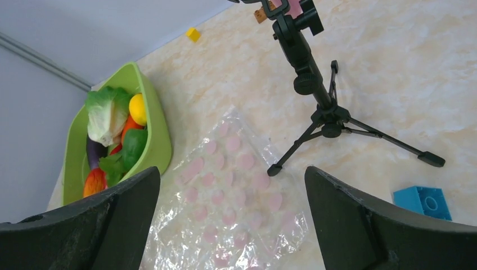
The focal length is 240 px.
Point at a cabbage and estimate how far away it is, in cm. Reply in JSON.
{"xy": [106, 103], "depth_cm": 57.3}
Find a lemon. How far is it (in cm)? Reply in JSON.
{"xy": [136, 102], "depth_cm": 53.8}
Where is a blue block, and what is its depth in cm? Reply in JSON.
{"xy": [419, 199], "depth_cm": 23.1}
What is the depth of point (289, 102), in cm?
39.8
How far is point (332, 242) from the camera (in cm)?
10.7
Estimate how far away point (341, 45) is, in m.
0.39
